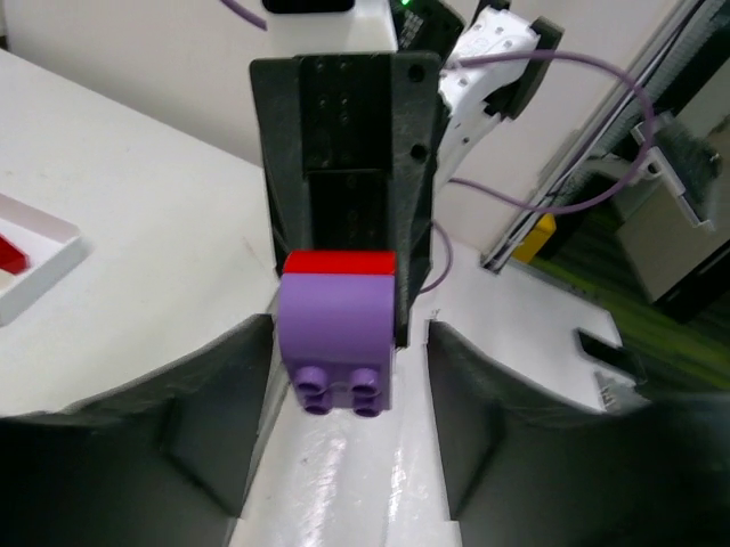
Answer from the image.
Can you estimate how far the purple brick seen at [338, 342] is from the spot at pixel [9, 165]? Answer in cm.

71.4 cm

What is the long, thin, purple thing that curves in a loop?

It is a cable.

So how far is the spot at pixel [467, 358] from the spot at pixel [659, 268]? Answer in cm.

410.4 cm

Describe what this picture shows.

A black and white robot gripper holds a purple toy brick with a red piece on top above a white surface, with blurry dark gripper fingers in the foreground.

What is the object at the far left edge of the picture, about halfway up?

It is a shallow white tray with something red in it.

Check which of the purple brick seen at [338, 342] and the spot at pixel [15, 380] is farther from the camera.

The spot at pixel [15, 380]

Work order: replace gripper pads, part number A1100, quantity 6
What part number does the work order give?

The part number is A1100.

